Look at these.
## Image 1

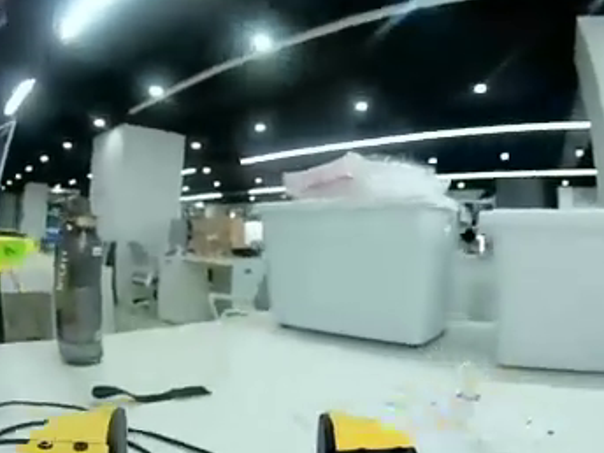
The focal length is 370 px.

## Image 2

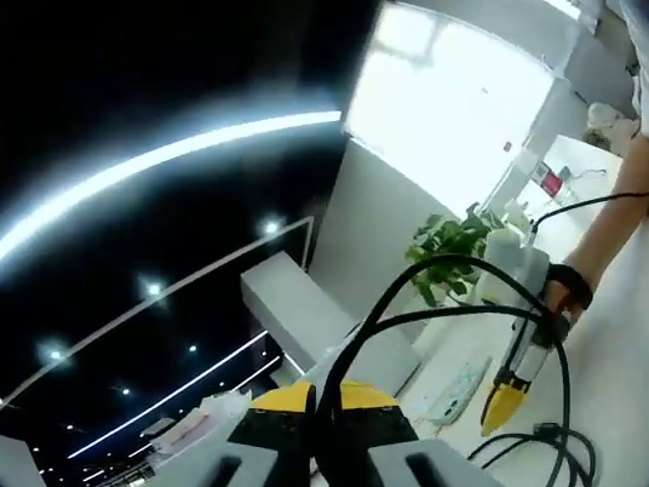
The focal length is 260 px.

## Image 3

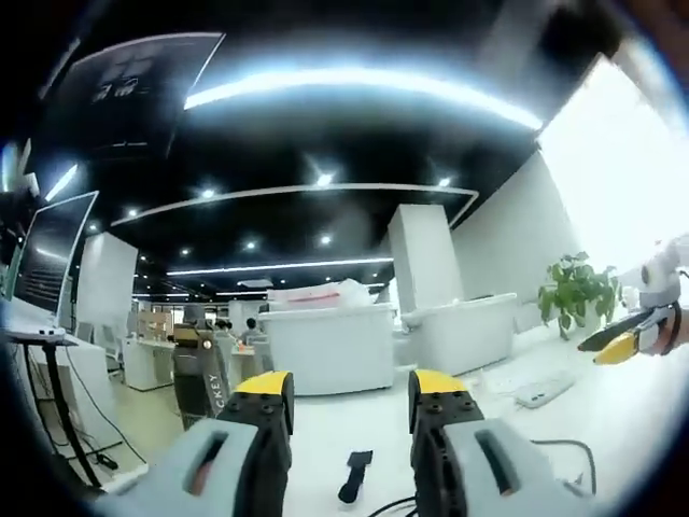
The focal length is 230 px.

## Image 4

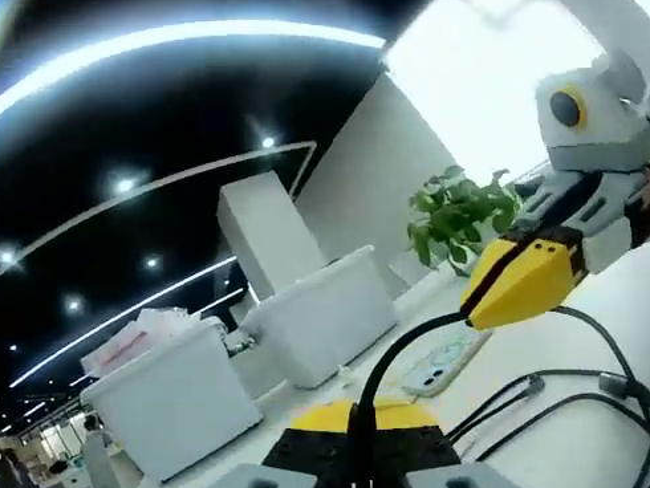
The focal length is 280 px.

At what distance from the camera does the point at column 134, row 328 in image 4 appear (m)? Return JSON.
{"result_m": 0.51}

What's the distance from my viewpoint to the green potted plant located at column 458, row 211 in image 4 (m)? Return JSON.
{"result_m": 0.74}

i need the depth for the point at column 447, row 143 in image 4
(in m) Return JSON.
{"result_m": 2.38}

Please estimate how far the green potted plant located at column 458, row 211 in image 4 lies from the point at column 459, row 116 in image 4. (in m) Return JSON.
{"result_m": 1.98}

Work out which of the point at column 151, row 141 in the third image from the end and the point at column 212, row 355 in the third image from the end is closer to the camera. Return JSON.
{"result": "point at column 151, row 141 in the third image from the end"}

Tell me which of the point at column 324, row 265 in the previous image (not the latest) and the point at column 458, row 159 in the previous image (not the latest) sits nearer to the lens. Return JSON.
{"result": "point at column 458, row 159 in the previous image (not the latest)"}

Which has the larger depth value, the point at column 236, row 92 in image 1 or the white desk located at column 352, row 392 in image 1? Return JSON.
{"result": "point at column 236, row 92 in image 1"}

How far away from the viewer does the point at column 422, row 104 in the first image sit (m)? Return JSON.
{"result_m": 4.47}

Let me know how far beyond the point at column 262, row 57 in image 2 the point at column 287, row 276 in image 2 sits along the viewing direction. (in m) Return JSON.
{"result_m": 1.56}

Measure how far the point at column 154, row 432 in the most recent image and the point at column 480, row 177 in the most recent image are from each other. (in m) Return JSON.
{"result_m": 2.74}

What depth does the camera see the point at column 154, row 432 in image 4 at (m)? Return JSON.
{"result_m": 0.43}

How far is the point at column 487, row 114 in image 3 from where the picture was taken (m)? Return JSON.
{"result_m": 1.82}

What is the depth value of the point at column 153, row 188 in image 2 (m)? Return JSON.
{"result_m": 1.91}

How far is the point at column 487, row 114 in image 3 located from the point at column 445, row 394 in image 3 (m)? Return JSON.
{"result_m": 2.86}

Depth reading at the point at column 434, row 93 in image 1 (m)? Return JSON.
{"result_m": 4.19}

